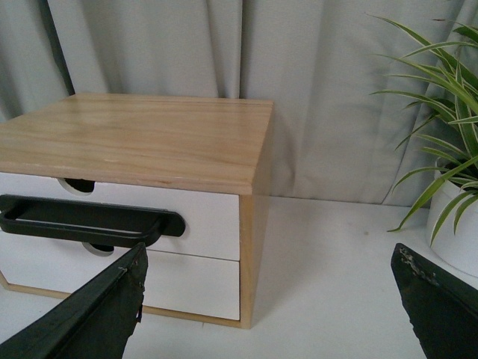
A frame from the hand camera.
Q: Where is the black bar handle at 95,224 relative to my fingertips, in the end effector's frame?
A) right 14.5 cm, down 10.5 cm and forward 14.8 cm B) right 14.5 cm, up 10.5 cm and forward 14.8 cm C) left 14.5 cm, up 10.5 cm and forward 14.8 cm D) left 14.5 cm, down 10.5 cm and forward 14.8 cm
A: D
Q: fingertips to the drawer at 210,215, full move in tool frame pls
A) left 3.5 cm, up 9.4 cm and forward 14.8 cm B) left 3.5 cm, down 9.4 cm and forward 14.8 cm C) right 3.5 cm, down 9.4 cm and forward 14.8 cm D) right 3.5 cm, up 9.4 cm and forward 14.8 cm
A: B
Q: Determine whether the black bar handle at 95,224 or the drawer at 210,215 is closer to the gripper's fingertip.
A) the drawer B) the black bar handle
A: A
